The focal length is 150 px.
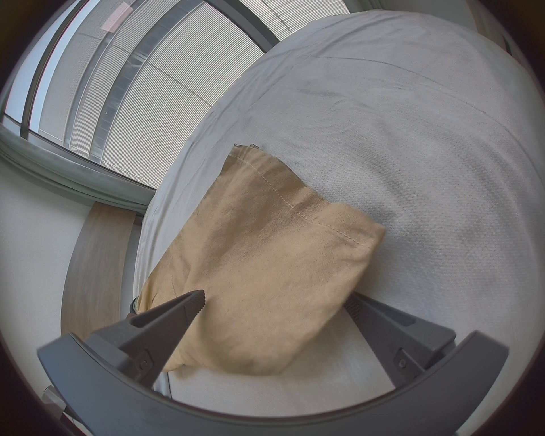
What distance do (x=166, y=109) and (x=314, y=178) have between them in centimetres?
114.4

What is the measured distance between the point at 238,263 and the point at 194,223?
13.4cm

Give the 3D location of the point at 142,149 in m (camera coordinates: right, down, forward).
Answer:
(-0.932, -0.495, 0.788)

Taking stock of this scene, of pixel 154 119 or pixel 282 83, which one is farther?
pixel 154 119

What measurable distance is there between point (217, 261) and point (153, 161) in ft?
4.004

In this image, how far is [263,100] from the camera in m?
0.257

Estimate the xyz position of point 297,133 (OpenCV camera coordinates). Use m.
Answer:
(0.030, -0.099, 0.158)

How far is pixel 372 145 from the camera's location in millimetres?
97

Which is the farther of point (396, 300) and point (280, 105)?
point (280, 105)

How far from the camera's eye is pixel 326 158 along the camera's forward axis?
0.122 metres

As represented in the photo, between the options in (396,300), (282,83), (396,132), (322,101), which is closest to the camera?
(396,300)

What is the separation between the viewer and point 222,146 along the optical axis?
29.5cm

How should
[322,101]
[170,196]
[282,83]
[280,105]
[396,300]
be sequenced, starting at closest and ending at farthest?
[396,300], [322,101], [280,105], [282,83], [170,196]

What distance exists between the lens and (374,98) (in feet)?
0.342

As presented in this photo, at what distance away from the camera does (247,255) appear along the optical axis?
116 millimetres

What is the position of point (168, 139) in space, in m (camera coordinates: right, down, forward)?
(-0.734, -0.556, 0.839)

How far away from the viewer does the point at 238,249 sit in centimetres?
12.3

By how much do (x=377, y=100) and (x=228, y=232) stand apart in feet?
0.646

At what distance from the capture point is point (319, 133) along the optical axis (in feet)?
0.449

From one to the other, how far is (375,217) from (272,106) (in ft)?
0.819

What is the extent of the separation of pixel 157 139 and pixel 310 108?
1.145m

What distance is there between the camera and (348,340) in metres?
0.072

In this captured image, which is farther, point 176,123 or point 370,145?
point 176,123
